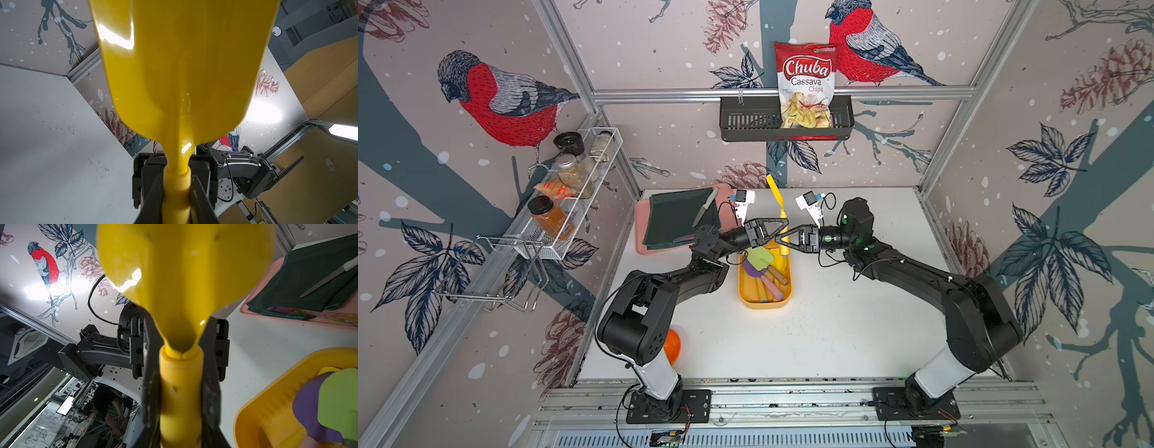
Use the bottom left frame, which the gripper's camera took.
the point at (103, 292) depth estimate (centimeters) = 61.2
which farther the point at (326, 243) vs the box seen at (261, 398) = point at (326, 243)
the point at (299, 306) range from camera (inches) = 14.0
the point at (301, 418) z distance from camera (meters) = 0.220
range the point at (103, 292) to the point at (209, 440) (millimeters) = 713
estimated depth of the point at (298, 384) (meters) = 0.252
